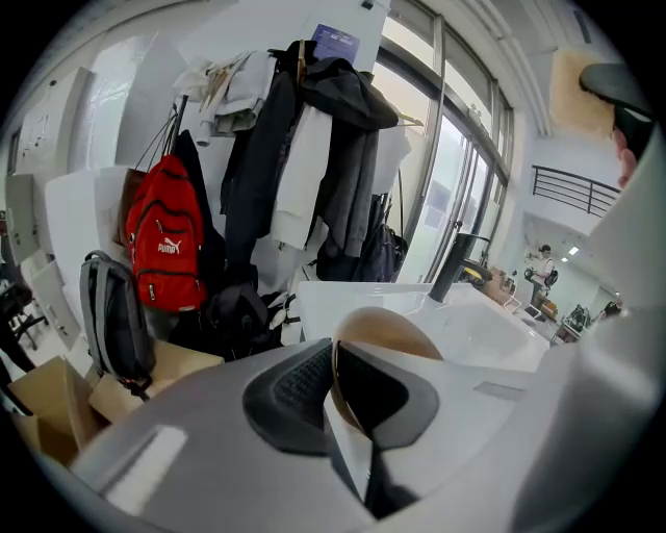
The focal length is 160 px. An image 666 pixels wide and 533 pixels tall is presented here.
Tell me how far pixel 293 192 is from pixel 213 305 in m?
0.522

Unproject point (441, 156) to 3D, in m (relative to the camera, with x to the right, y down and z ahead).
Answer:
(1.329, -1.275, 1.417)

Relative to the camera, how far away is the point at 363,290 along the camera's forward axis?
30.9 cm

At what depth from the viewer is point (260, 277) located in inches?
39.83

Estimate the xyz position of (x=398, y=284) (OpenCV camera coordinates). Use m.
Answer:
(0.165, 0.053, 0.363)

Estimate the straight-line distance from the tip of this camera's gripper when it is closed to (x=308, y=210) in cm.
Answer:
45.8

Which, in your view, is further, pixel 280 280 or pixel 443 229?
pixel 443 229

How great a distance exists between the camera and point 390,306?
0.299 metres

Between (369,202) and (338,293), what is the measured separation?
437mm

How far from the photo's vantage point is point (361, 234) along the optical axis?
0.610m

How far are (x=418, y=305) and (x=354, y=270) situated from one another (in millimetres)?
474

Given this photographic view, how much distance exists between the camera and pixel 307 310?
239 mm

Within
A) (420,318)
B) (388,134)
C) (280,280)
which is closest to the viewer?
(420,318)

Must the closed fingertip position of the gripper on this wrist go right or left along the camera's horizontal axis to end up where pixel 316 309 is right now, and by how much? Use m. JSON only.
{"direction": "left", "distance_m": 0.030}

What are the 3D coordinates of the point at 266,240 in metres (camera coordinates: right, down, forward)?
(-0.395, -0.137, 0.925)

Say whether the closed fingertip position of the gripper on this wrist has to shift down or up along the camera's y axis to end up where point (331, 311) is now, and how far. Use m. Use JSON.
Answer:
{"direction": "down", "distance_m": 0.027}

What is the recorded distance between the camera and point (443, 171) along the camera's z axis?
150.5 centimetres

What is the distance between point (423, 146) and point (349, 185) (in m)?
1.536

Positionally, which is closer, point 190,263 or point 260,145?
point 260,145

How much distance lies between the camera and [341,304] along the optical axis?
267 millimetres

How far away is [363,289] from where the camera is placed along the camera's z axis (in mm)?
310

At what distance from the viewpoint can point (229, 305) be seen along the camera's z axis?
1.746 ft

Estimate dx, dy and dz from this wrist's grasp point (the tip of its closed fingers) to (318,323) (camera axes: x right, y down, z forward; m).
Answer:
(-0.026, 0.038, 0.117)

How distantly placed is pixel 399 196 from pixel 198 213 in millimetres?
1640

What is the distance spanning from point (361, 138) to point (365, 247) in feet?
1.588

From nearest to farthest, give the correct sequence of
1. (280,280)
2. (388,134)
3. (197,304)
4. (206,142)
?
(206,142) → (197,304) → (388,134) → (280,280)

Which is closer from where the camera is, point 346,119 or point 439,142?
point 346,119
